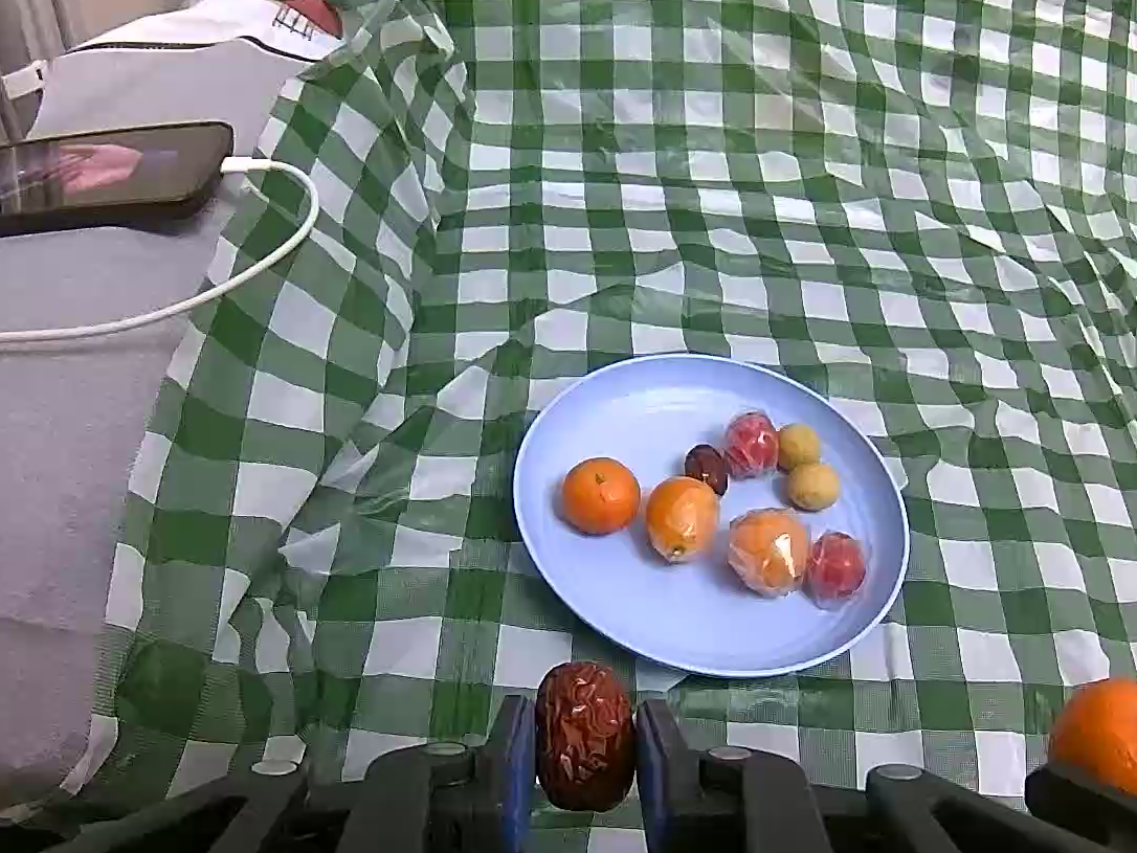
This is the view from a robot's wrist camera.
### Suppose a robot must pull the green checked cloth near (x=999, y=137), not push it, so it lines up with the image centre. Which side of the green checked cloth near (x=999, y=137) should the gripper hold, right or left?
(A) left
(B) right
(A)

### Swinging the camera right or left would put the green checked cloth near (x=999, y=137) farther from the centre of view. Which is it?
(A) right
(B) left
(B)

